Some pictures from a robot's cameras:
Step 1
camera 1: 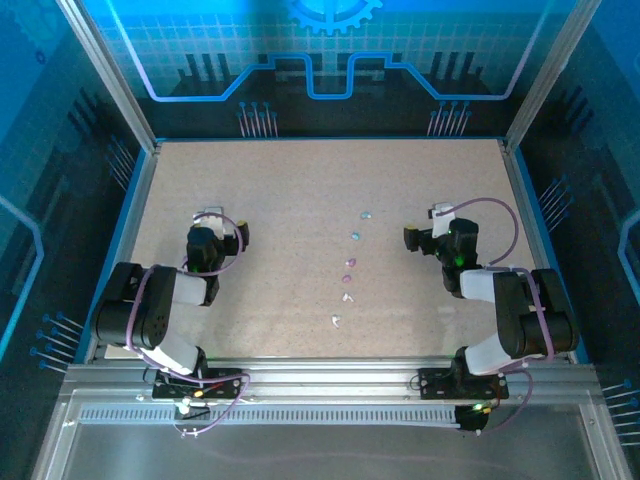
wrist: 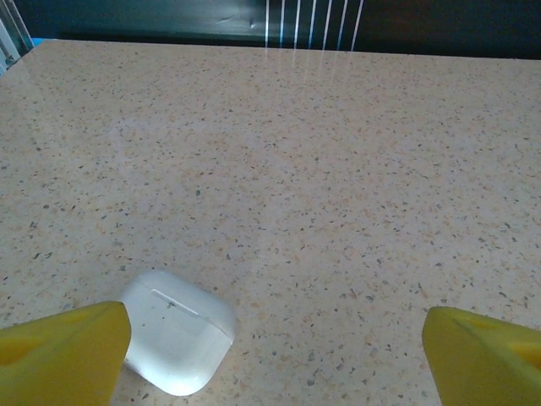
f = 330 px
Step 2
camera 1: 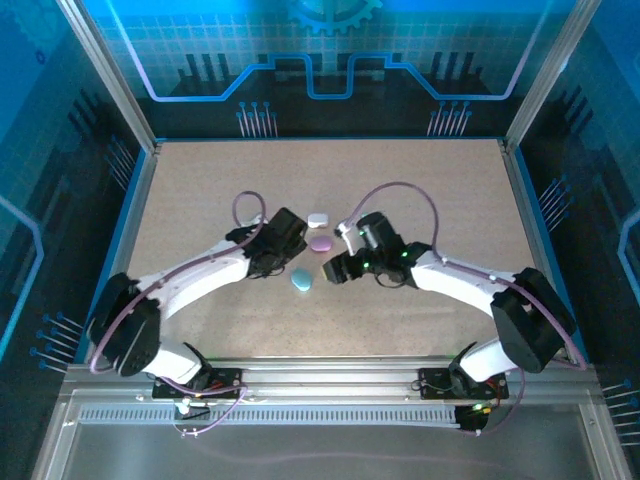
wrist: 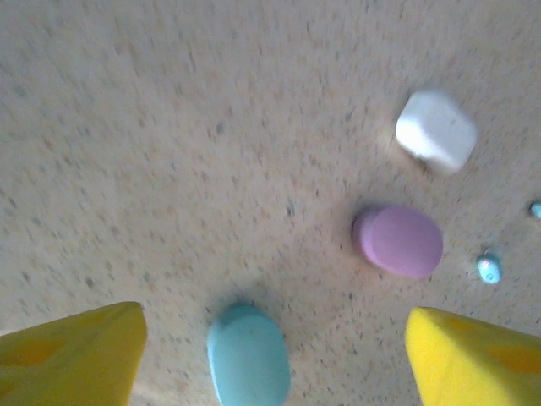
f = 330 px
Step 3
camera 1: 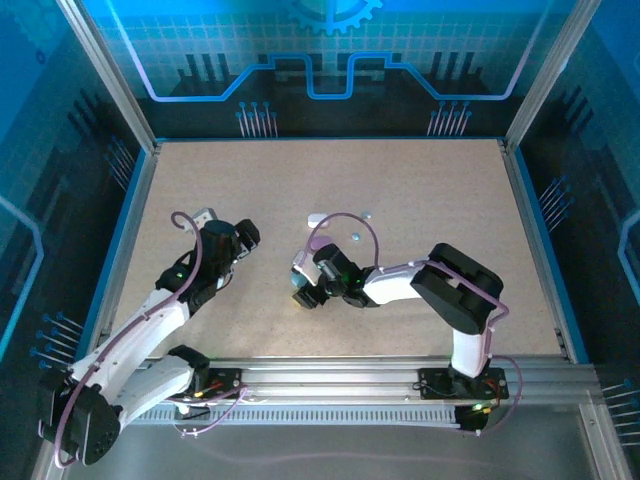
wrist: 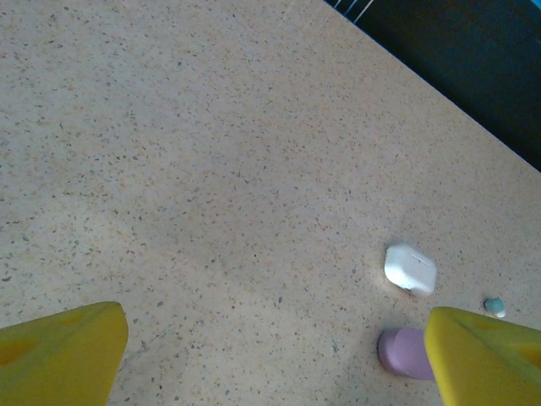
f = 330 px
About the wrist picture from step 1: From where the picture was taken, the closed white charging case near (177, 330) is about 14.5 cm away.
